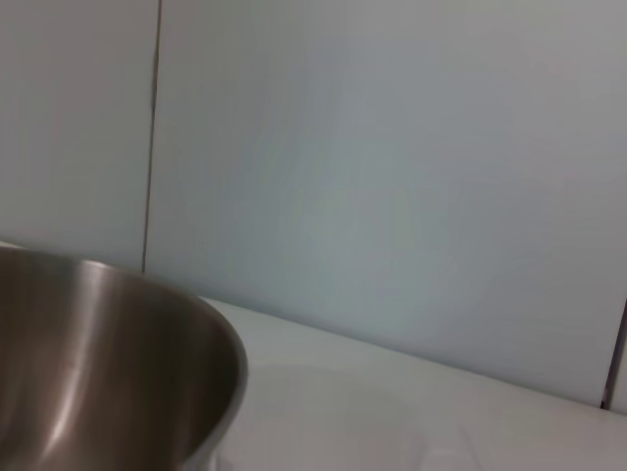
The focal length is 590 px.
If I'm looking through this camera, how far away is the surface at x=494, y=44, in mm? 402
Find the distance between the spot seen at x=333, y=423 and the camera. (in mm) 334
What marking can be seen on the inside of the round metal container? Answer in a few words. A bright streak of reflected light
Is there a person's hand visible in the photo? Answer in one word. No
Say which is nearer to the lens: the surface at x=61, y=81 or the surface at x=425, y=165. surface at x=425, y=165
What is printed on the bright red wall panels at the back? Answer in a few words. The panels are whitish and plain, not red.
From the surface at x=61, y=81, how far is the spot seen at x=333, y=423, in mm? 411
